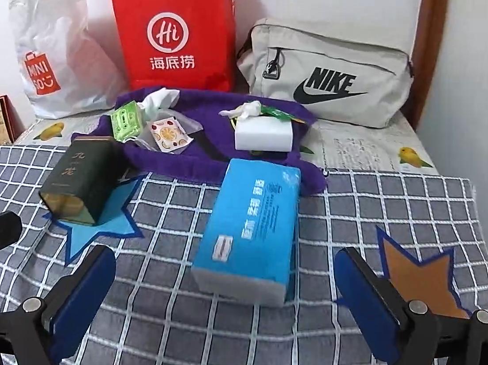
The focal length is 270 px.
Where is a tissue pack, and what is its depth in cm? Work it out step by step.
Pixel: (248, 225)
Endpoints: (206, 227), (296, 236)
Span in the image = sqrt((296 - 206)**2 + (236 - 227)**2) = 90 px
Real span ~ 8.8 cm
Depth = focal length * real span / span in the image = 270 * 8.8 / 90 = 26.4 cm
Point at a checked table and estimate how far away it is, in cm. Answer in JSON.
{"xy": [219, 357], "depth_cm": 21.2}
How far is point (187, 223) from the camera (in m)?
0.335
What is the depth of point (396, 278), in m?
0.254
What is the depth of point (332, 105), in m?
0.474
